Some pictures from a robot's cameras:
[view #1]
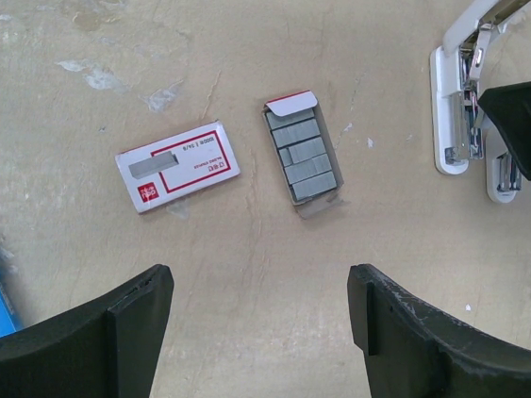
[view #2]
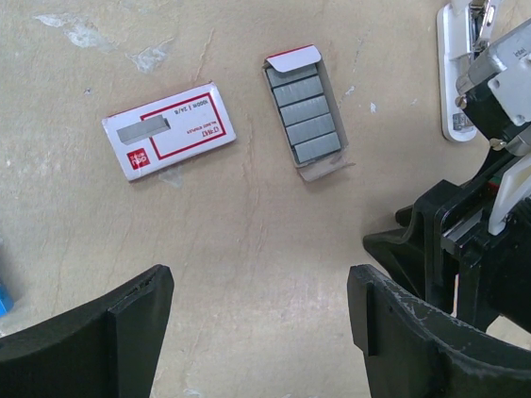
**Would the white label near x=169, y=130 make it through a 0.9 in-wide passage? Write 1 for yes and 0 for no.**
0

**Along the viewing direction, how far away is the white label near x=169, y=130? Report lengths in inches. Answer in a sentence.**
Judging by eye, the white label near x=169, y=130 is 9.2 in from the camera.

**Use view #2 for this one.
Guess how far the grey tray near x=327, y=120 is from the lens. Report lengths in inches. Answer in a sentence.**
From where the picture was taken, the grey tray near x=327, y=120 is about 10.9 in away.

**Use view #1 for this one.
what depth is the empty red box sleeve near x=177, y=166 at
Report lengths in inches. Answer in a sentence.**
The scene depth at the empty red box sleeve near x=177, y=166 is 9.8 in.

